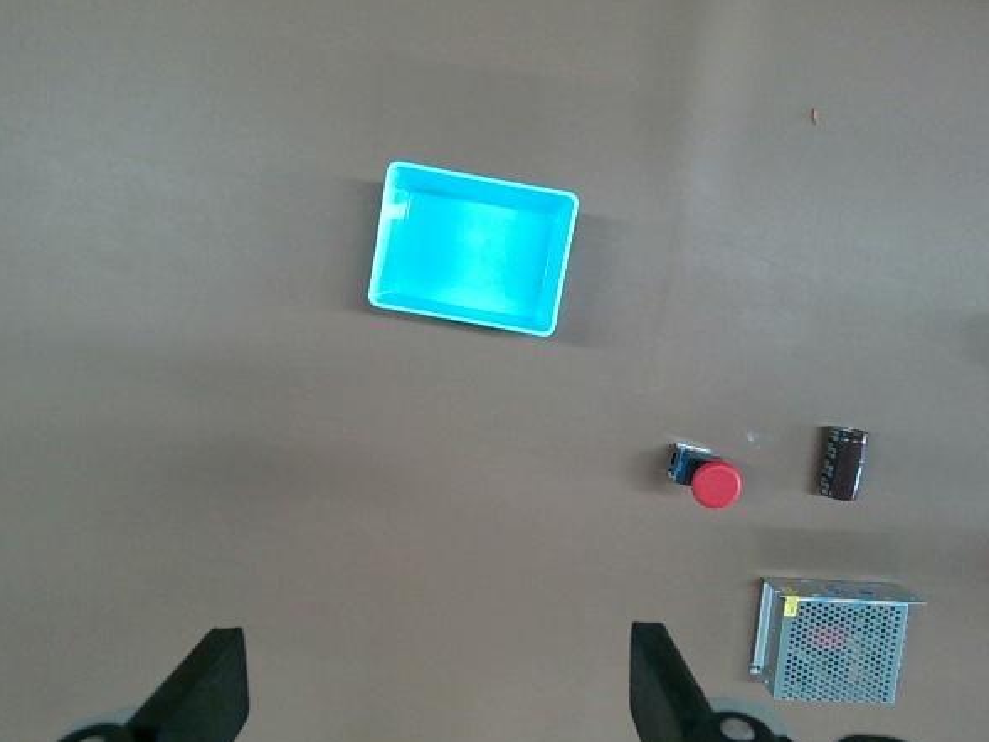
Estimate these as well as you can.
gripper lateral delta to the red button ... 8 inches to the right
forward distance from fingertips along the tool axis to the red button ... 13 inches
